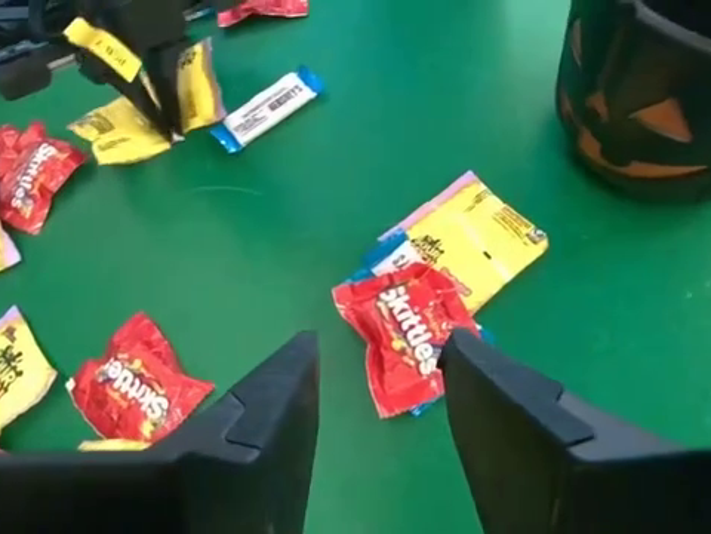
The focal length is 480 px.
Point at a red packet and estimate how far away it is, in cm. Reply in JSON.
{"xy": [403, 310], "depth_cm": 28.4}
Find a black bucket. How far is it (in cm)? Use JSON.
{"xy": [683, 74], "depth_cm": 20.6}
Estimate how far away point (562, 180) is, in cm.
32.8
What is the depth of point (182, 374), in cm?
31.1
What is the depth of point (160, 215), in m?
0.367
